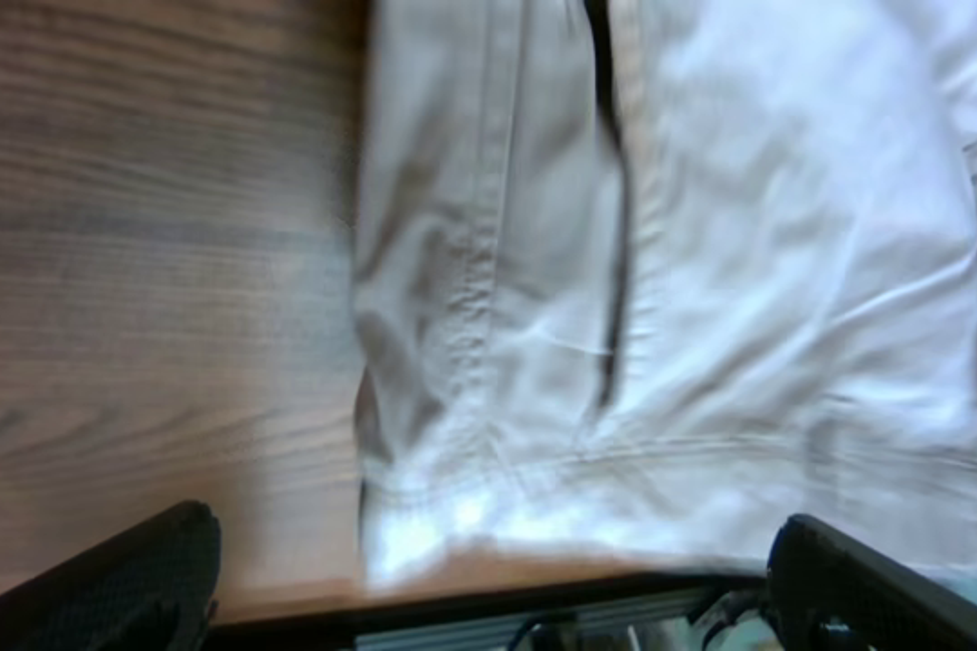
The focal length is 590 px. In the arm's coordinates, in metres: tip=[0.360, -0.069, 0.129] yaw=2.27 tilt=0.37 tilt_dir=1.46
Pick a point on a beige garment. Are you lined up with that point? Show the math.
Beige garment: pixel (825, 387)
Where the gripper would land: (394, 170)
Offset right in the picture ~ 0.210 m
Offset up in the picture ~ -0.139 m
Picture right, in the arm's axes = (cos(yaw), sin(yaw)) = (cos(2.27), sin(2.27)) = (-0.644, 0.765)
Picture up, in the arm's axes = (-sin(yaw), cos(yaw)) = (-0.765, -0.644)
Move = offset right * picture right + offset up * picture up = 0.210 * (-0.644, 0.765) + (-0.139) * (-0.765, -0.644) = (-0.029, 0.250) m
Goal = tip + move = (0.360, -0.069) + (-0.029, 0.250) = (0.331, 0.181) m
Distance to move = sqrt((-0.029)**2 + 0.250**2) = 0.252 m
Lined up (within 0.02 m)? 0.252 >= 0.02, so no
